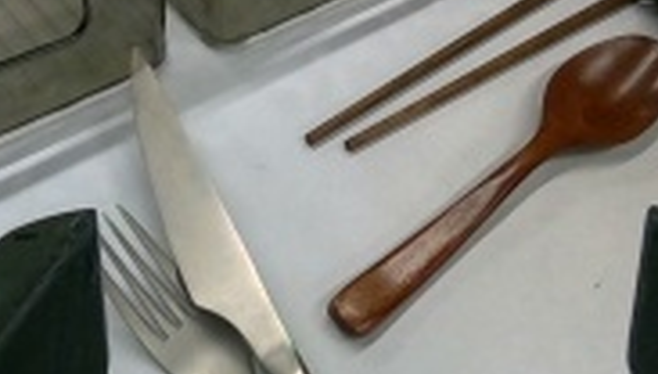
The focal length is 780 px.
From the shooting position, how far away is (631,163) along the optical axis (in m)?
0.300

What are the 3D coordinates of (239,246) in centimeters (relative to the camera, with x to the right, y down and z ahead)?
(-2.7, 1.8, 23.3)

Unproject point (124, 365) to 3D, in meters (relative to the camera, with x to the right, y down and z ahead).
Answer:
(-0.059, 0.051, 0.222)

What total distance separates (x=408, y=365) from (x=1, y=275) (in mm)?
170

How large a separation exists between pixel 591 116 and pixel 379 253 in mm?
99

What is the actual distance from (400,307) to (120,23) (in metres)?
0.134

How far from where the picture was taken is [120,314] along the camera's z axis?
0.224 metres

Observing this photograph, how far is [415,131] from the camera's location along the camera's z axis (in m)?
0.294

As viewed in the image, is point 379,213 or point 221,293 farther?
point 379,213

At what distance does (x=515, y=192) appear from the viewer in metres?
0.283

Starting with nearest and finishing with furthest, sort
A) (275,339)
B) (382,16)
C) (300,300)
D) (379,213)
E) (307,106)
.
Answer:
1. (275,339)
2. (300,300)
3. (379,213)
4. (307,106)
5. (382,16)

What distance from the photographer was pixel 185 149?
24.9 cm

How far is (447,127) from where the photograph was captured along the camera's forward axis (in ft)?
0.978

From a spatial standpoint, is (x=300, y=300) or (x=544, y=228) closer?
(x=300, y=300)

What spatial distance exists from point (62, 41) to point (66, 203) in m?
0.053

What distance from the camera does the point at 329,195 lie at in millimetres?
270

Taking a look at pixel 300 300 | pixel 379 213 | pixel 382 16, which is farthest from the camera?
pixel 382 16

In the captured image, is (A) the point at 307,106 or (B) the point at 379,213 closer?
(B) the point at 379,213

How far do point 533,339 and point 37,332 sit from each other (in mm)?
196

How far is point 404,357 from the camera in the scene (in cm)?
23.6

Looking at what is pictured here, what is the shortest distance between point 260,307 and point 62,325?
0.464 ft

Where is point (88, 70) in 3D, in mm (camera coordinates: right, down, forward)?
(-84, -40, 269)

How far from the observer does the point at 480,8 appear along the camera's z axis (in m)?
0.345
